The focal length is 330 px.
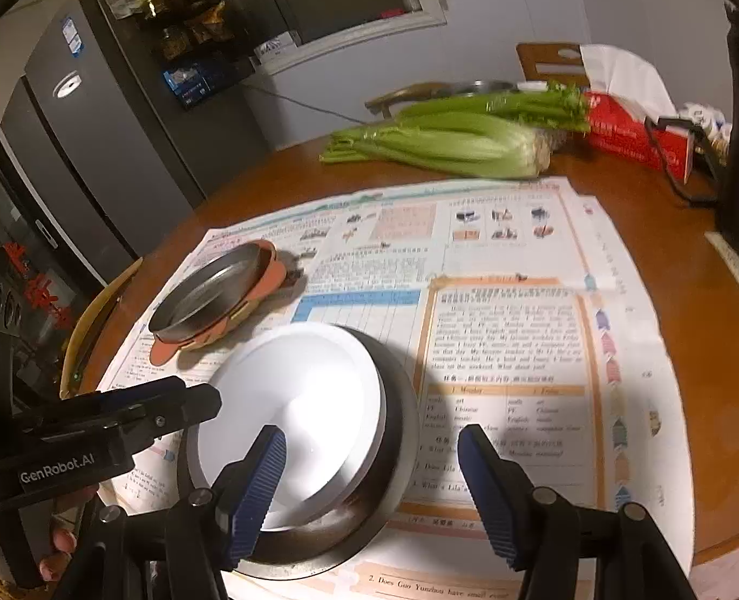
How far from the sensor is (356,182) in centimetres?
45.8

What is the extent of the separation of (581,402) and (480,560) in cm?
10.2

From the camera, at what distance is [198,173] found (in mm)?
1012

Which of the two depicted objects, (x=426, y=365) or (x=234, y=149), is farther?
(x=234, y=149)

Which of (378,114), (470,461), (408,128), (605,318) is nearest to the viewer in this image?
(470,461)

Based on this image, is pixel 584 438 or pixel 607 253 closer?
pixel 584 438

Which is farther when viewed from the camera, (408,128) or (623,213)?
(408,128)

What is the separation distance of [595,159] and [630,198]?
0.106 metres

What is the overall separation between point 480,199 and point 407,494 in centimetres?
29.1

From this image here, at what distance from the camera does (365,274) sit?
289 mm

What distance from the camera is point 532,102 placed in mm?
325

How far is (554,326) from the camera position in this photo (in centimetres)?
19.3

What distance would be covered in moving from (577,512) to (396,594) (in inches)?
4.48

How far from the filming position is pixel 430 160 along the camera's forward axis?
0.399 metres

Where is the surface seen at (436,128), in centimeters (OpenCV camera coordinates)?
(8.9, -23.4, 39.9)

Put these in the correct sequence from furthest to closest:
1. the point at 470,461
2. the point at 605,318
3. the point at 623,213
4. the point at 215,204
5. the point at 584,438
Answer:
the point at 215,204 > the point at 623,213 > the point at 605,318 > the point at 584,438 > the point at 470,461

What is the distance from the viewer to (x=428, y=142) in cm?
38.3

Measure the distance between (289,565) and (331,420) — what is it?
8.1cm

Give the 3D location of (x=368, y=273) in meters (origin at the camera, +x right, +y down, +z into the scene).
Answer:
(-0.001, -0.023, 0.288)

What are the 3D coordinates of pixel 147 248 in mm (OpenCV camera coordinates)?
(-913, -245, 1143)

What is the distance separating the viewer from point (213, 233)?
51.9cm

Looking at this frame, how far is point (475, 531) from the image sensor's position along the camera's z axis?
12.5 cm

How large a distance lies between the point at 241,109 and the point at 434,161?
1.278 m
